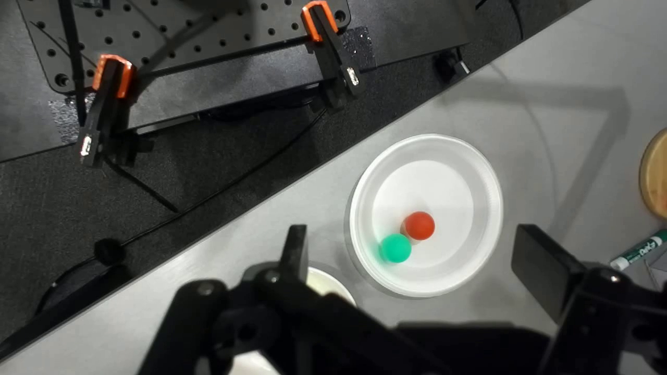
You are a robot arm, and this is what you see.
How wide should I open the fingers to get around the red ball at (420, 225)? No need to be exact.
4 centimeters
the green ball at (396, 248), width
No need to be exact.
4 centimeters
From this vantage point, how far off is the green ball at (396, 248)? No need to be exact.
50 centimeters
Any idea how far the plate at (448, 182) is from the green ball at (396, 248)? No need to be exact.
13 centimeters
